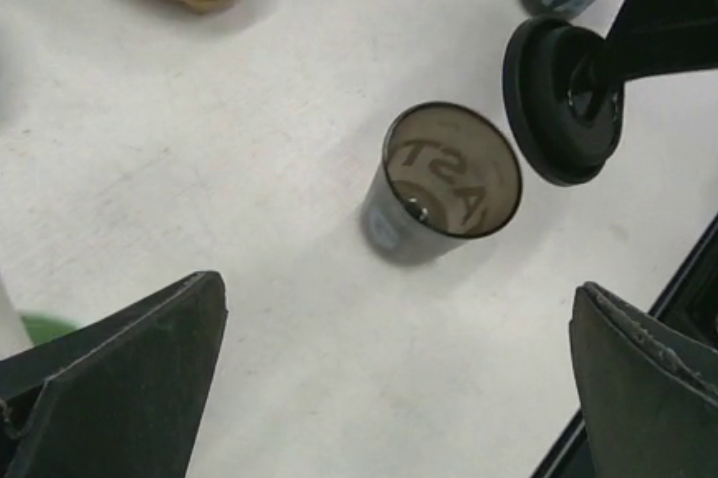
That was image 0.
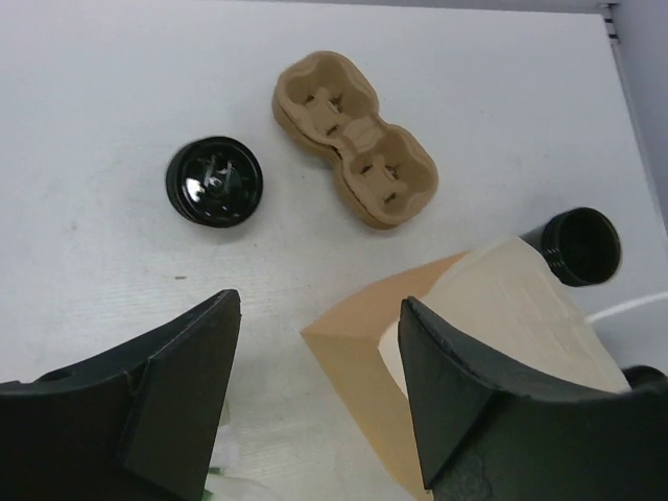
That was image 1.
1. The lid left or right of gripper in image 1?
left
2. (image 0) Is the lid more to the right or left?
right
